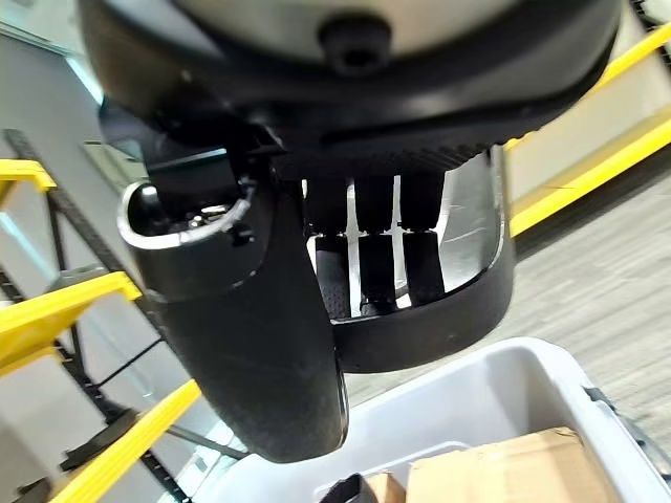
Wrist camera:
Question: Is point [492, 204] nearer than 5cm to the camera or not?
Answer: No.

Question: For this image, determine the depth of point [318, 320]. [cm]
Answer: The depth is 7.5cm.

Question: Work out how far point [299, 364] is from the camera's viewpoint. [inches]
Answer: The camera is 2.9in from point [299, 364].

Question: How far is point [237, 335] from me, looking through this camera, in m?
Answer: I'd estimate 0.067m.

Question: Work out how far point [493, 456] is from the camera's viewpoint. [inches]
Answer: 13.1in, roughly.

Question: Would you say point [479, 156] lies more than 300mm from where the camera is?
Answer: No.

